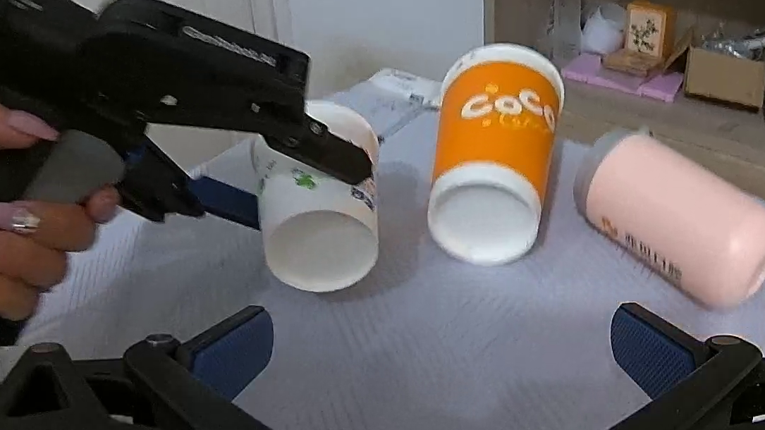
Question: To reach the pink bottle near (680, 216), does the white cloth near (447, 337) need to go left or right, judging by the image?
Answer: right

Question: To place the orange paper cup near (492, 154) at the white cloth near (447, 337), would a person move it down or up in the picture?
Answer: down

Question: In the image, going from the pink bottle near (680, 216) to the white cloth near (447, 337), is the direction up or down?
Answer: down

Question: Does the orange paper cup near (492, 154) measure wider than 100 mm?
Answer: no

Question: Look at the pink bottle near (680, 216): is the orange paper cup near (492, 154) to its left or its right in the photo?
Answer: left

